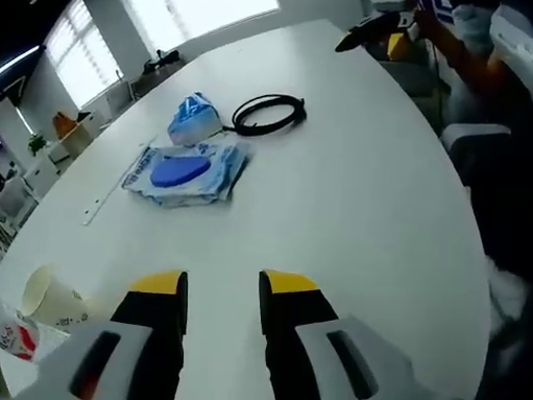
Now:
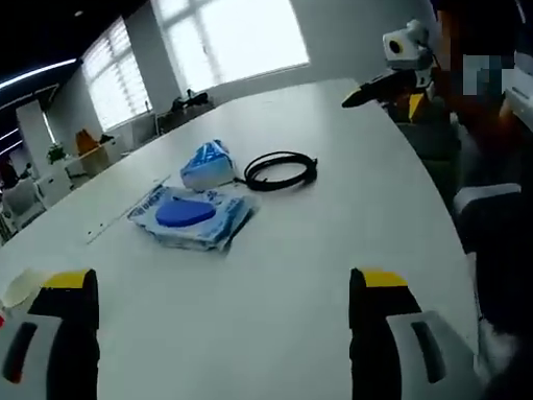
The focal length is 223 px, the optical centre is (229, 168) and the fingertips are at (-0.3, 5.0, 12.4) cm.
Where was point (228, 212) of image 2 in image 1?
[225, 161]
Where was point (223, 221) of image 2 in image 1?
[222, 171]
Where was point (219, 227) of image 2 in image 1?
[218, 177]
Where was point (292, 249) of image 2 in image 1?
[296, 189]
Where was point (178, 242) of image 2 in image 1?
[179, 201]
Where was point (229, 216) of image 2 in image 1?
[227, 165]
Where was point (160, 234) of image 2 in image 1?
[159, 196]
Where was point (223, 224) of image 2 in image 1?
[222, 174]
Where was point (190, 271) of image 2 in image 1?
[197, 227]
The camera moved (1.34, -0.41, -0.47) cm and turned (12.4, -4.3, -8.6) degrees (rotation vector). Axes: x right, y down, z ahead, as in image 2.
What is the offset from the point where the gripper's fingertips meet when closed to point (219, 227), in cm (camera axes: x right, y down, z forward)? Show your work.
Match in image 1: (218, 177)
Lens distortion: small
With the camera's turn undone = (218, 177) rotated by (-12.4, 4.3, 8.6) degrees = (230, 226)
Parallax in x = 230 − 219 = 11 px
Pixels from centre = 230 − 229 = 1 px
Depth = (focal length × move right − pixels from centre × move ahead) / parallax = (223 × 1.34 − 1 × (-0.47)) / 11 = (298.82 − (-0.47)) / 11 = 299.29 / 11 = 27.2 cm
Right of the camera = (x − centre x) × depth / focal length = (219 − 229) × 27.2 / 223 = -1.2 cm
Down from the camera = (y − centre y) × depth / focal length = (227 − 168) × 27.2 / 223 = 7.2 cm
Offset = (right, down, depth) − fingertips = (-1.2, 7.2, 27.2) − (-0.3, 5.0, 12.4) = (-0.9, 2.2, 14.8) cm
Between the fingers? no
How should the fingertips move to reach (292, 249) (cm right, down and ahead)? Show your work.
Match in image 1: (296, 189)
Lens distortion: too large to triangulate
Depth ≈ 22.9 cm
Right of the camera ≈ 7.0 cm
Down from the camera ≈ 8.9 cm
Offset = (right, down, depth) − fingertips = (7.0, 8.9, 22.9) − (-0.3, 5.0, 12.4) = (7.3, 3.9, 10.5) cm
Between the fingers? no
